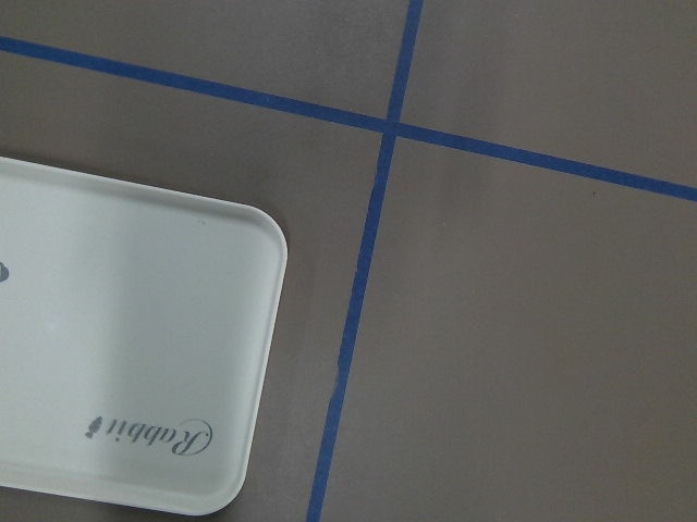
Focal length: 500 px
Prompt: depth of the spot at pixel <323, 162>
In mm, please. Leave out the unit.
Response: 372

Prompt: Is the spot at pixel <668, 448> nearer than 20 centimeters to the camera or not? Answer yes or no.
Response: No.

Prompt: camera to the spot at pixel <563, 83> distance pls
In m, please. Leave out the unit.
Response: 0.383

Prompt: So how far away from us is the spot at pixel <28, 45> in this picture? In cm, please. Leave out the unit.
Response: 35.7

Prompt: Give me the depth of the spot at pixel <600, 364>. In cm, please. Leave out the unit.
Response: 38.7

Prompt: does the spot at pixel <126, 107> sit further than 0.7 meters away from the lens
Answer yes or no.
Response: No.

